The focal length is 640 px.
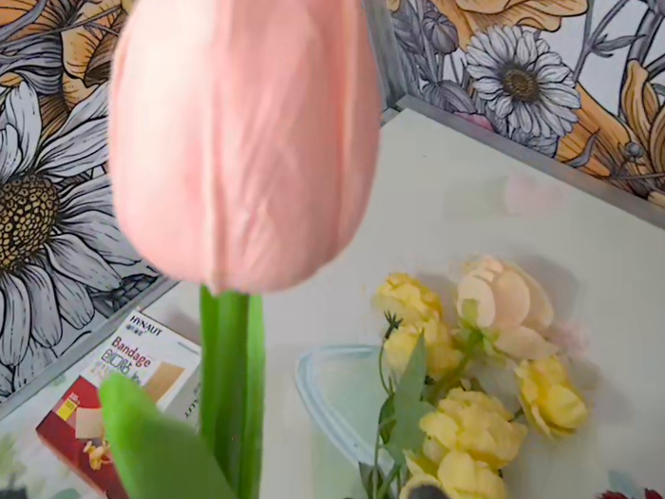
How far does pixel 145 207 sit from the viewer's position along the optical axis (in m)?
0.086

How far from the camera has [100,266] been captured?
65.9 centimetres

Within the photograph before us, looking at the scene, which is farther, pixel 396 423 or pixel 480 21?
pixel 480 21

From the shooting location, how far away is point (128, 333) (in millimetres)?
561

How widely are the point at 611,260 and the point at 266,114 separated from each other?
0.528 meters

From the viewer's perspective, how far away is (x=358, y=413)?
0.518 m

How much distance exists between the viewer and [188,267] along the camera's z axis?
8.9cm

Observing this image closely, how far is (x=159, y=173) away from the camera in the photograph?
0.272 feet

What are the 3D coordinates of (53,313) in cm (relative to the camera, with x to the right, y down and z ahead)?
(-29.7, 6.4, 65.0)

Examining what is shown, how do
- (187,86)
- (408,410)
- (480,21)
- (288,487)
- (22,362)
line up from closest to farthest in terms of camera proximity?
(187,86), (408,410), (288,487), (480,21), (22,362)

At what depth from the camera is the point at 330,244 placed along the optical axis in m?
0.093

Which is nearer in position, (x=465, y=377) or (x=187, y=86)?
(x=187, y=86)

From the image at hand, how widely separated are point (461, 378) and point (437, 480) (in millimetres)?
104

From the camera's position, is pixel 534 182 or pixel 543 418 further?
pixel 534 182

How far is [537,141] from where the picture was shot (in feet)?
2.151

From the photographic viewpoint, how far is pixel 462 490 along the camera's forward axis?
0.403 meters

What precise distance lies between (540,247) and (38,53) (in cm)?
46.1

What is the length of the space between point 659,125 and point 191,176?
21.12 inches

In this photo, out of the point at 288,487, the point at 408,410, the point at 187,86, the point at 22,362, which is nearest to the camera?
the point at 187,86

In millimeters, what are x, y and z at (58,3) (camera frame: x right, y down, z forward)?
(-241, -200, 507)

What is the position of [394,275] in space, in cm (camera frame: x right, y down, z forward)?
(4.6, 1.7, 55.0)

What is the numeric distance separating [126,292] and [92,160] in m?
0.160

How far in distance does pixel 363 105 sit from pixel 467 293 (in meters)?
0.440
